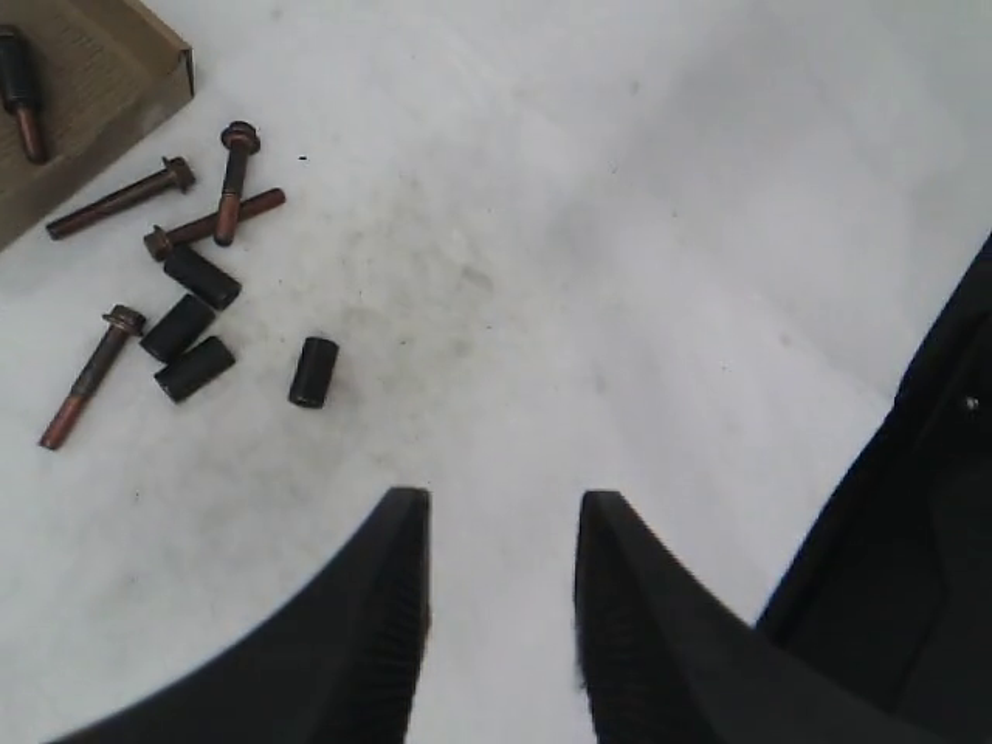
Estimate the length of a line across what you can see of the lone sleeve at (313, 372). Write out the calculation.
Real span ≈ 3.5 cm
Endpoints: (304, 406), (323, 339)
Span in the image = √((323 - 304)² + (406 - 339)²) = 70 px
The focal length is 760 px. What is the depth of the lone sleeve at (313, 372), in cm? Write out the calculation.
Depth = focal length × real span / span in the image = 760 × 3.5 / 70 = 38.0 cm
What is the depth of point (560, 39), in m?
0.496
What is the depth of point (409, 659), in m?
0.100
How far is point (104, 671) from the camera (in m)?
0.335
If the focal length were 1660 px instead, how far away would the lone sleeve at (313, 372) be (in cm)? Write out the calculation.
Depth = focal length × real span / span in the image = 1660 × 3.5 / 70 = 83.0 cm
